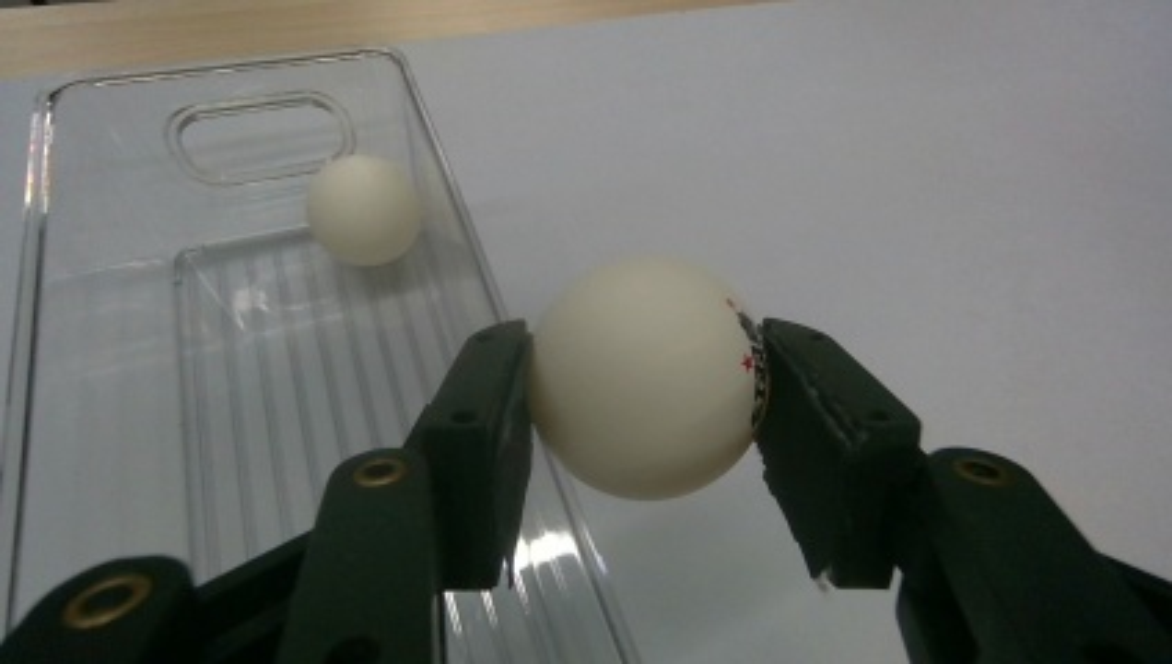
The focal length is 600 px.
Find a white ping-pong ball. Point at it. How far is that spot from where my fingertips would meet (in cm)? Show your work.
Where the fingertips would meet: pixel (637, 372), depth ≈ 11.4 cm
White ping-pong ball: pixel (642, 377), depth ≈ 7.1 cm
Ahead = object depth - fingertip depth = 7.1 - 11.4 = -4.3 cm
Right of the fingertips ≈ -0.3 cm
Down from the fingertips ≈ -0.2 cm
Total distance = √(ahead² + right² + down²) = √((-4.3)² + (-0.3)² + (-0.2)²) = 4.3 cm
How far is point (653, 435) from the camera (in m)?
0.074
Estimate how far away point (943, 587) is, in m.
0.063
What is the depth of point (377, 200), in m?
0.208
